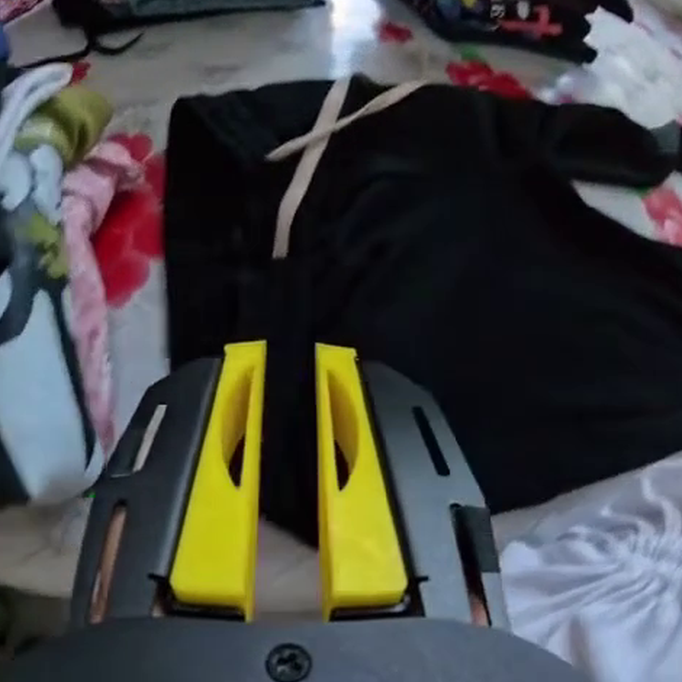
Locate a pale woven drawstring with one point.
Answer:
[314,155]

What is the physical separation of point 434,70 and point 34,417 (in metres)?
0.656

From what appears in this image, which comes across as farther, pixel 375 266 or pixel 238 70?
pixel 238 70

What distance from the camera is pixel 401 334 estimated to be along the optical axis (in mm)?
341

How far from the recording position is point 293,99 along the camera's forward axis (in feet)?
1.332

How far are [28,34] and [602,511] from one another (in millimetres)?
1055

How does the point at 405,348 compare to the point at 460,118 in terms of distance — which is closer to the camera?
the point at 405,348

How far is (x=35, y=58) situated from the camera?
1.404 feet

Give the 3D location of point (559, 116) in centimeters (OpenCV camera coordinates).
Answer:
(32.6, -32.3, 50.3)

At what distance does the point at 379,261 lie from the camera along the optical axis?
0.361 metres

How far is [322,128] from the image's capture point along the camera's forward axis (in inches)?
15.53

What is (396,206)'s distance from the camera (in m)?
0.387

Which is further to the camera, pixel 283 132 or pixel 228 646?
pixel 283 132

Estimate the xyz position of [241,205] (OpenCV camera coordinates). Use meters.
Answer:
(-0.090, -0.126, 0.358)

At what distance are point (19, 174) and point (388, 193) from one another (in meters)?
0.316

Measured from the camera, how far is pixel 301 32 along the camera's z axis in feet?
1.715

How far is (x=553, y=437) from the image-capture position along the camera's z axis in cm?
33.1

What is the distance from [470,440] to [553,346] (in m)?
0.134
